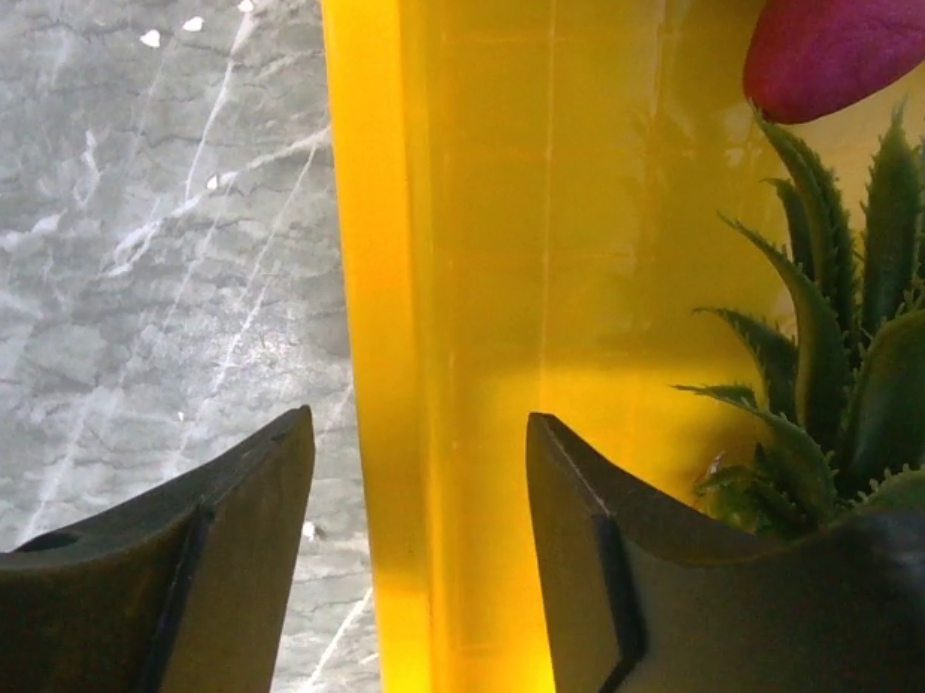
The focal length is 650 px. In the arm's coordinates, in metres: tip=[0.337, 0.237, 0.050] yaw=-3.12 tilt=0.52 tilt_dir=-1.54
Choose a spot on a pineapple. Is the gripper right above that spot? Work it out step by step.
Pineapple: at (910, 421)
Where the gripper would land: (420, 425)
Offset right in the image ≈ 0.104 m
Offset up in the image ≈ 0.008 m
Image right, in the arm's axes = (cos(yaw), sin(yaw)) = (cos(-3.12), sin(-3.12)) = (-1.000, -0.022)
Image up, in the arm's axes = (-sin(yaw), cos(yaw)) = (0.022, -1.000)
Move = offset right * image right + offset up * image up = 0.104 * (-1.000, -0.022) + 0.008 * (0.022, -1.000) = (-0.104, -0.010) m
Target = tip + move = (0.337, 0.237) + (-0.104, -0.010) = (0.233, 0.227) m
Length of the move = sqrt((-0.104)^2 + (-0.010)^2) = 0.104 m
Lined up (within 0.02 m)? 0.104 >= 0.02, so no
